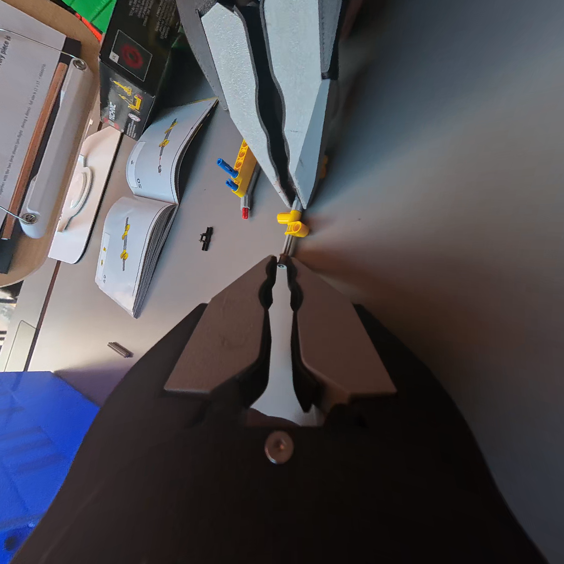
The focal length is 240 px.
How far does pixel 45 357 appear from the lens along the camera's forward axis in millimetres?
335

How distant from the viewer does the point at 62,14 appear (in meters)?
0.283

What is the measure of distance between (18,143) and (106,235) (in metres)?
0.126

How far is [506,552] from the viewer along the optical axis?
0.128 ft

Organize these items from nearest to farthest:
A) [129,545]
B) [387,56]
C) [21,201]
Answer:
[129,545], [387,56], [21,201]

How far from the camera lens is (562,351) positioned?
8.7 centimetres

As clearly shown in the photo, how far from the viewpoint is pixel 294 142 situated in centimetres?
12.4

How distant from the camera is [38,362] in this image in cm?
34.6

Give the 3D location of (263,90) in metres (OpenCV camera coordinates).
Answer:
(-0.010, -0.101, 0.125)

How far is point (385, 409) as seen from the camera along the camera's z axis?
0.060m

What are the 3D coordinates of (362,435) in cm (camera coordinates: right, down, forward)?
(1.7, 3.4, 5.2)

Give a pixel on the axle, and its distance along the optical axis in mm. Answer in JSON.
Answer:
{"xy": [288, 243], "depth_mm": 154}

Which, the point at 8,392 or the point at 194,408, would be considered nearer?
the point at 194,408

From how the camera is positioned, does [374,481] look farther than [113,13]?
No

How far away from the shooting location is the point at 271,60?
10.9cm

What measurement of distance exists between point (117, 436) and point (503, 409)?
13.0cm

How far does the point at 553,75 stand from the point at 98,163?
1.635ft

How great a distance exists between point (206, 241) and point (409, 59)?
18.0 cm

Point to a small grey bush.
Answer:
(281, 266)
